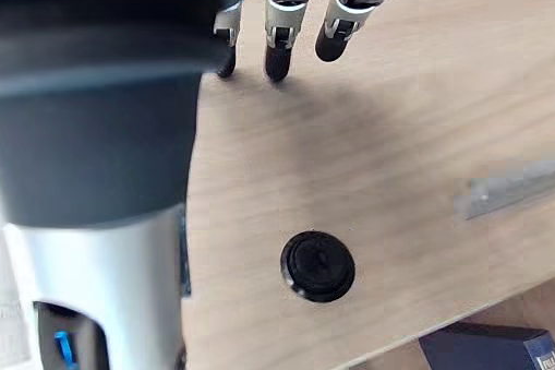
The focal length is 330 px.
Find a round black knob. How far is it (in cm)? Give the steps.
Position in the image: (318, 265)
Opposite edges: (317, 231), (317, 302)
Span in pixels = 302 - 231 = 71 px
Actual span ≈ 3.2 cm
Depth = focal length × actual span / span in pixels = 330 × 3.2 / 71 = 14.9 cm
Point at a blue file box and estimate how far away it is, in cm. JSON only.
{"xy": [501, 361], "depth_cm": 40.7}
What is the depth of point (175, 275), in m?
0.064
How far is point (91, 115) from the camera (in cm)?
4.8
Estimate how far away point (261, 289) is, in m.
0.155
